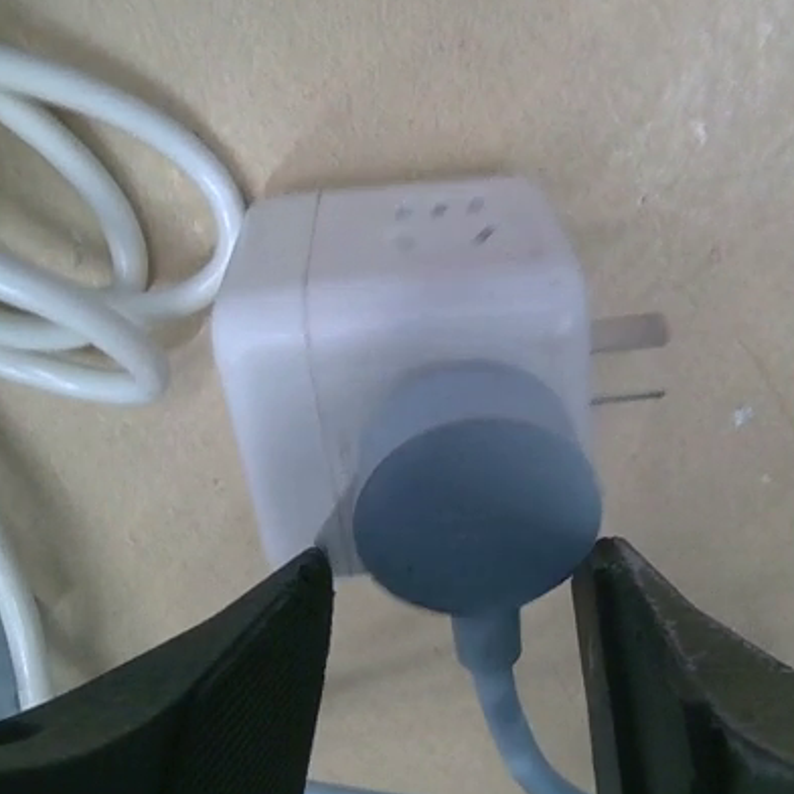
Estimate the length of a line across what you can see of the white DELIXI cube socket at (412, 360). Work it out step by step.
Real size ≈ 5.6 cm
Edge pixels: (230, 407), (587, 317)
Size in the image = √((587 - 230)² + (407 - 317)²) = 368 px
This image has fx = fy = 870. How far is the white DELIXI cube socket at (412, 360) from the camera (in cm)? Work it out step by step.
Distance = focal length × real size / size in the image = 870 × 5.6 / 368 = 13.2 cm
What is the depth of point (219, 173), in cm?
16.8
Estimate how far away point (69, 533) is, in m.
0.204
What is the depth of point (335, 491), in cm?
13.8
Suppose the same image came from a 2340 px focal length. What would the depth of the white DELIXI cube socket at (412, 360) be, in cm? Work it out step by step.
Distance = focal length × real size / size in the image = 2340 × 5.6 / 368 = 35.6 cm
